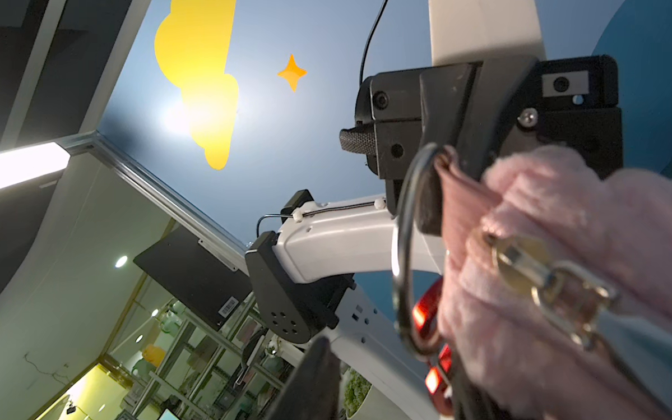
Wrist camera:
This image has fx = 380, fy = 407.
How far back from the lens is the spot at pixel [197, 296]? Answer in centimetres. Leave out the unit. -> 92.8
What distance separates the spot at pixel [460, 276] from the camera? Answer in centimetres. Leave out the unit. -> 7.7
Depth comparison between the spot at pixel [286, 90] and the spot at pixel [525, 70]: which is farther? -> spot at pixel [286, 90]
The spot at pixel [228, 111] and the spot at pixel [504, 280]: which of them is farther from the lens? -> spot at pixel [228, 111]
please estimate depth for the spot at pixel [286, 55]
Answer in centimetres. Leave out the unit. -> 72.0
Give me the direct distance from the spot at pixel [197, 296] to the spot at pixel [525, 70]. Answer in centimetres. Leave out the unit. -> 91.2
